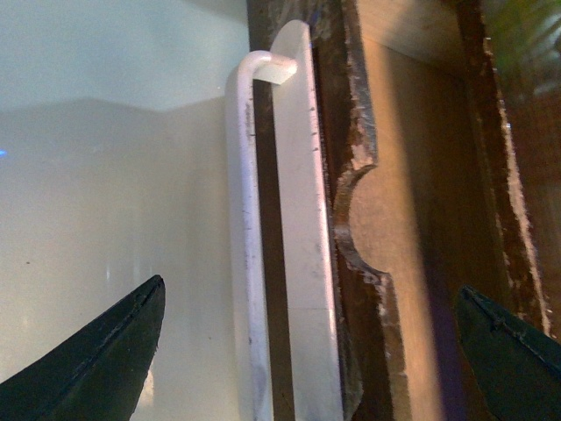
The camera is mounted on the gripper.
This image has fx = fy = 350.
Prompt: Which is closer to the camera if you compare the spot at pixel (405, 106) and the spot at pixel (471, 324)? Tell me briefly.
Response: That would be the spot at pixel (471, 324).

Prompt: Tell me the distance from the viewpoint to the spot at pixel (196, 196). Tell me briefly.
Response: Its depth is about 31.4 cm.

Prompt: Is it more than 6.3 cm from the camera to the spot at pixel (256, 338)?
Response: yes

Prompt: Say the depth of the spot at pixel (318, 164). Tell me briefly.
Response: Close to 14.8 cm.

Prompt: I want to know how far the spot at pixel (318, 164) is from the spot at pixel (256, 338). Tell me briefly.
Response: It comes to 7.4 cm.

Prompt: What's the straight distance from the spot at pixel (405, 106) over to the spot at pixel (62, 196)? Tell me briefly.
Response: ~27.3 cm

